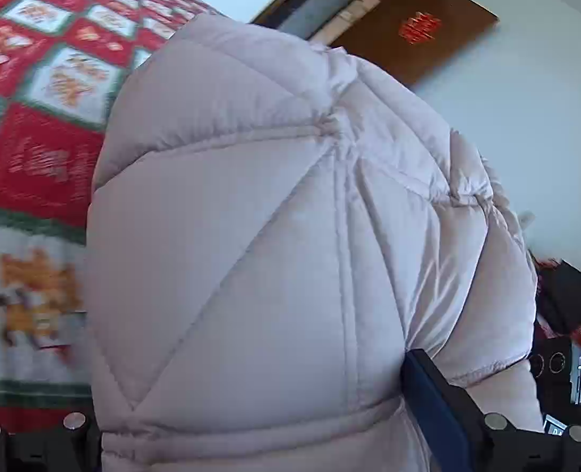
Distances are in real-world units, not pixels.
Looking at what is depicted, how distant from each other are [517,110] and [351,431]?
218.2 centimetres

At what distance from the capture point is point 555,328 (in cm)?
90.9

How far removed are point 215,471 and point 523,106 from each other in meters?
2.23

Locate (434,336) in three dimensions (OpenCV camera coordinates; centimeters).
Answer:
(5.5, 3.7, 11.2)

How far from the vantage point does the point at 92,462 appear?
0.180 ft

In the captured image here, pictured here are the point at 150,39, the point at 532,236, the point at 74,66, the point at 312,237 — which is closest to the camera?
the point at 312,237

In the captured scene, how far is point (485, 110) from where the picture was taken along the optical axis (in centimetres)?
170.2

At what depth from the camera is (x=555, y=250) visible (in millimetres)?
1290

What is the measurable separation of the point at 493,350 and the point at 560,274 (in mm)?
1361

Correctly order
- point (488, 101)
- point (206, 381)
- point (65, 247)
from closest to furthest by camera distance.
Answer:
point (206, 381) → point (65, 247) → point (488, 101)

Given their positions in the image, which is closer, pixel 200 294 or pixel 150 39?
pixel 200 294

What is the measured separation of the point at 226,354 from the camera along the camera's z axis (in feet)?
0.26

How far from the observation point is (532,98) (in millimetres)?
1490

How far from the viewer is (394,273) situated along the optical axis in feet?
0.36

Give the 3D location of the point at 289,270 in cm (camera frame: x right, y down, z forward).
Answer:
(0.0, 1.0, 9.3)

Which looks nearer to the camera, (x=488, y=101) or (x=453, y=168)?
(x=453, y=168)

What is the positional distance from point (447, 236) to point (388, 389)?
7.0cm

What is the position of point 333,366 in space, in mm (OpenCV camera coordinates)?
(12, 37, 88)

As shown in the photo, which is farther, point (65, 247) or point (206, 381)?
point (65, 247)

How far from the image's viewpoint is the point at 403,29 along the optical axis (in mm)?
2076

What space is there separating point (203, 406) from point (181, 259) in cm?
3.9

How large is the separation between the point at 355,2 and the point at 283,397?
4.67 meters

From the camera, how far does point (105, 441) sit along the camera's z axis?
64mm
